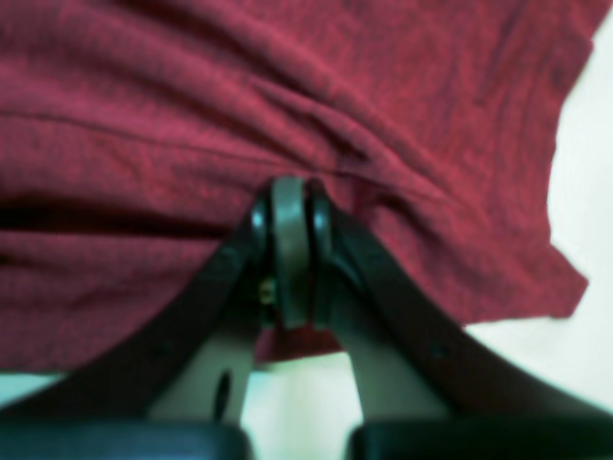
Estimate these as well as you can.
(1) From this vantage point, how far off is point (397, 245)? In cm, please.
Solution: 12.5 centimetres
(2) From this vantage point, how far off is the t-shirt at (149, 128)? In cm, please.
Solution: 10.7 centimetres
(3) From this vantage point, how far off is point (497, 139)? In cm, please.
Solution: 13.2 centimetres
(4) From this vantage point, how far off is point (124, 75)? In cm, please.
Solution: 10.8 centimetres
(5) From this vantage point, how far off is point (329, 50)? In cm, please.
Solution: 12.2 centimetres
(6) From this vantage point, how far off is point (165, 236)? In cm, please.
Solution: 11.1 centimetres
